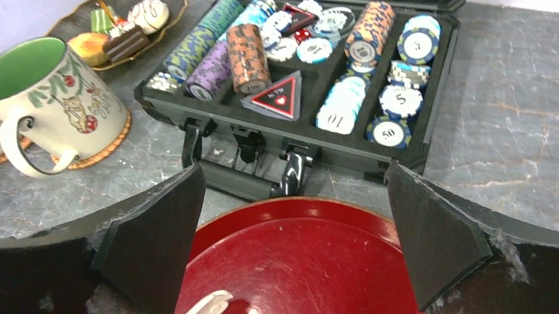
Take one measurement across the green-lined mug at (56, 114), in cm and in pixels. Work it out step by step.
Physical size: about 14.7 cm
Opposite edges: (21, 43), (79, 160)
Size in pixels = sqrt((79 - 21)^2 + (160 - 43)^2) = 131 px
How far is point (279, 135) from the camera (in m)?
0.30
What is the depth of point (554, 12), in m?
0.41
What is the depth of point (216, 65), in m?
0.36
